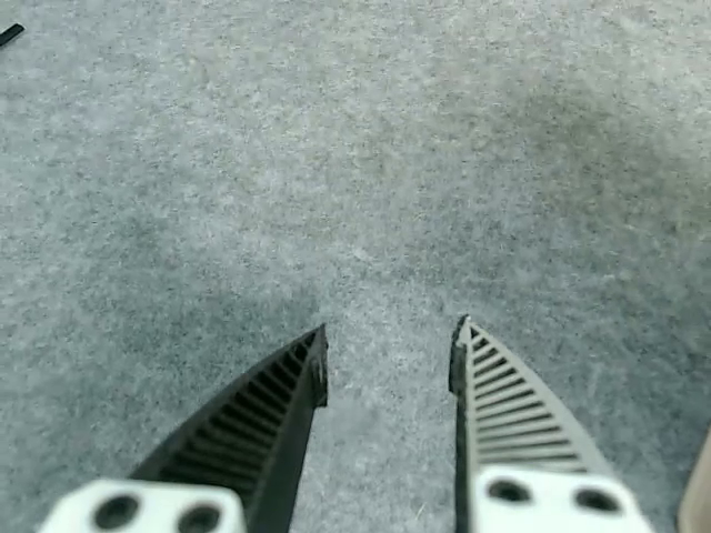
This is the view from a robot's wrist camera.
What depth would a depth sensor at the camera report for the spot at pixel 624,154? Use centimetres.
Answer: The camera's distance to the spot at pixel 624,154 comes out to 25.8 centimetres.
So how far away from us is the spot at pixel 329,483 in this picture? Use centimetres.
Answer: The estimated depth of the spot at pixel 329,483 from the camera is 18.2 centimetres.
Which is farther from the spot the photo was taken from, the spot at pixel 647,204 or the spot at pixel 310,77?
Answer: Ranking the spot at pixel 647,204 and the spot at pixel 310,77 by depth, the farther comes out as the spot at pixel 310,77.
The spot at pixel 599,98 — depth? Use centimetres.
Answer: The image puts the spot at pixel 599,98 at a depth of 28.0 centimetres.
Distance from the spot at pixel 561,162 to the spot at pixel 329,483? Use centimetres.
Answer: The Euclidean distance from the spot at pixel 329,483 to the spot at pixel 561,162 measures 19.0 centimetres.
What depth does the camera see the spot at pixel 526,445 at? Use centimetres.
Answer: In camera coordinates, the spot at pixel 526,445 has a depth of 8.7 centimetres.
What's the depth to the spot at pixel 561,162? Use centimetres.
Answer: The estimated depth of the spot at pixel 561,162 from the camera is 25.7 centimetres.
